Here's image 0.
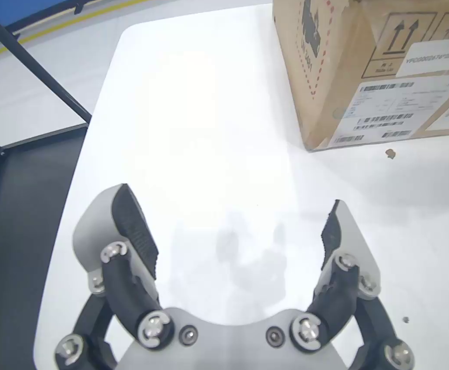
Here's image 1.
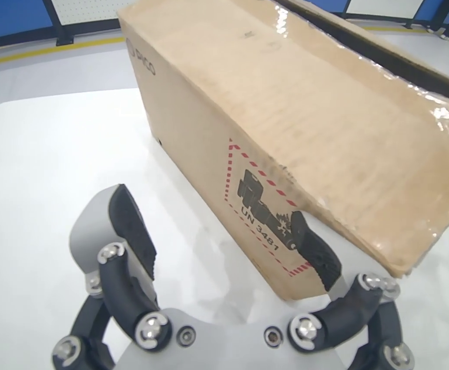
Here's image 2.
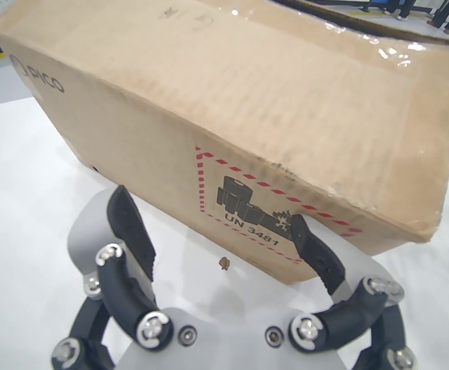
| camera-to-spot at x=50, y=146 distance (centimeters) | 28.5 |
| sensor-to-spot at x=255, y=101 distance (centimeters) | 10.1 |
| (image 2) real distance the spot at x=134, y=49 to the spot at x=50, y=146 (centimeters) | 25.4 |
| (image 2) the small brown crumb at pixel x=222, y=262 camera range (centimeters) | 21.7 |
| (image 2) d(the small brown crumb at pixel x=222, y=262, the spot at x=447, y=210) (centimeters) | 36.4 |
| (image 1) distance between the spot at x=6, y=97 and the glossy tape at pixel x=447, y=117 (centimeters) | 202.4 |
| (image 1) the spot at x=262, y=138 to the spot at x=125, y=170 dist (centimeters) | 24.6 |
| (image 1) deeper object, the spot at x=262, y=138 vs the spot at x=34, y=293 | spot at x=34, y=293 |
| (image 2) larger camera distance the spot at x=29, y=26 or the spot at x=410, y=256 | spot at x=410, y=256 |
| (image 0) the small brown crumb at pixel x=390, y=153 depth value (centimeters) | 23.4 |
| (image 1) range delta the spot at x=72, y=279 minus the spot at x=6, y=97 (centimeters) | -108.6 |
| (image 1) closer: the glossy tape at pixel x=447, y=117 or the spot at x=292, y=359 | spot at x=292, y=359 |
